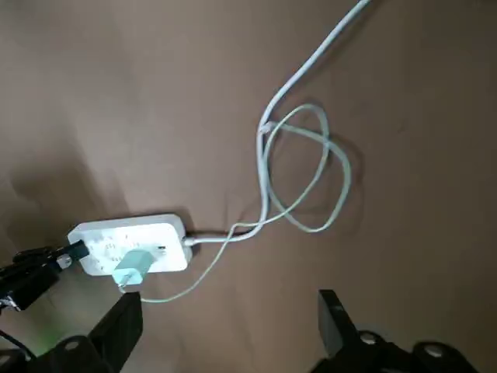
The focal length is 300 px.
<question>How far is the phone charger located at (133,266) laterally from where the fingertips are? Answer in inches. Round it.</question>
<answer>left 6</answer>
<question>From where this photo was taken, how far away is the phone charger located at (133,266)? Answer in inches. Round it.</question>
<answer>17</answer>
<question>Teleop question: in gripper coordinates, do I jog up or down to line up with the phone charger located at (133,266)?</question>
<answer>down</answer>
